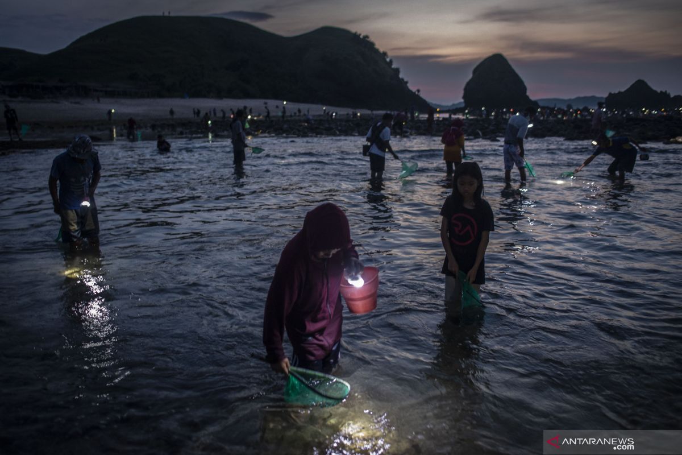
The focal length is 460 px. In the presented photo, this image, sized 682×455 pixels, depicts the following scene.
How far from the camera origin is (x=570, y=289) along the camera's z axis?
571cm

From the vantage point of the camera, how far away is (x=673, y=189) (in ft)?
41.4

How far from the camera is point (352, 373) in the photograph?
3879 millimetres

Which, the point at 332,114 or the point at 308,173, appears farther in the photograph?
the point at 332,114

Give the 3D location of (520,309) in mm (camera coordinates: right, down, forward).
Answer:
(1984, 902, 5129)

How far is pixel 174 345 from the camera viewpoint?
171 inches

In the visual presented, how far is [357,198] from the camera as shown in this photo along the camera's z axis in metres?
11.8

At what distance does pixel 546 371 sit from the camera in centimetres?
389

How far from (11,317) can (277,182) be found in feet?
34.2

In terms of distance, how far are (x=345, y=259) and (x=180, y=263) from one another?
14.8ft

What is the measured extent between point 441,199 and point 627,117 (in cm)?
6818

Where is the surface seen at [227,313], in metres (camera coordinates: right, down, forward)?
(-1.25, 0.94, 5.07)

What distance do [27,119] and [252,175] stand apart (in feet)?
140

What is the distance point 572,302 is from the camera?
532 cm

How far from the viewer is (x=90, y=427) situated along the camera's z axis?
3168 mm

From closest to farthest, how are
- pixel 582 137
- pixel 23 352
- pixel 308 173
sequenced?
pixel 23 352, pixel 308 173, pixel 582 137

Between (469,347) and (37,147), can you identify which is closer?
(469,347)

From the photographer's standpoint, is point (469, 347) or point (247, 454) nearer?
point (247, 454)

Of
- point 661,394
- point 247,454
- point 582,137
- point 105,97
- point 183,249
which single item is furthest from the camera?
point 105,97

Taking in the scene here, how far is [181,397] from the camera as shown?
11.6 ft

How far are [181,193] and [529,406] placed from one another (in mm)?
11131

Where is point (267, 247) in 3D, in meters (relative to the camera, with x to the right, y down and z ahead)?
(-1.19, 0.32, 7.58)

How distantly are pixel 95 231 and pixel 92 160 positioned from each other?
1143 mm
